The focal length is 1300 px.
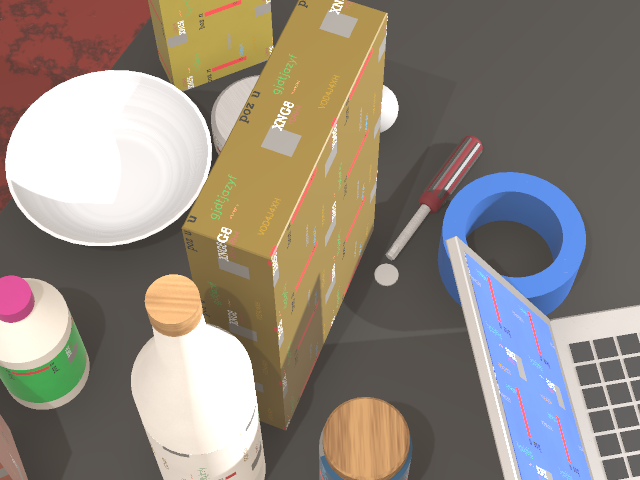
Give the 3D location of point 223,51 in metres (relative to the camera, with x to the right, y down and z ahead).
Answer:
(-0.082, -0.161, 1.107)

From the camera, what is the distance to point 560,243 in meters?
1.020

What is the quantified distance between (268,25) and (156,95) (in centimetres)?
11.2

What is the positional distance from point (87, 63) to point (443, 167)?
112.1cm

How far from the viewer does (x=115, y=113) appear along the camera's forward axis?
110.6 cm

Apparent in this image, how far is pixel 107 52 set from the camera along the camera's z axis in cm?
207.8

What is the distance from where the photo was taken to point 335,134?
30.89 inches

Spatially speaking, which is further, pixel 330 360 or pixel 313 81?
pixel 330 360

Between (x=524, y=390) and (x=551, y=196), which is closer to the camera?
(x=524, y=390)

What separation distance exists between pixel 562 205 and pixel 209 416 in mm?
376

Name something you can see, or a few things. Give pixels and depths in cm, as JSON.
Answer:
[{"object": "bowl", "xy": [108, 158], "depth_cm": 109.6}]

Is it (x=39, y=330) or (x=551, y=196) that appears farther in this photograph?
(x=551, y=196)

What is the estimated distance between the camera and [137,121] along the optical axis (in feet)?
3.627

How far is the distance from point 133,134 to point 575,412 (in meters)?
0.434

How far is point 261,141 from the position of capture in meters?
0.768

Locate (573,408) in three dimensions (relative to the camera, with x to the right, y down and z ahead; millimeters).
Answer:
(191, 127, 980)

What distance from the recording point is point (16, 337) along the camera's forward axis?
904 mm

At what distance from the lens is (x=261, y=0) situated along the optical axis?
1070 mm
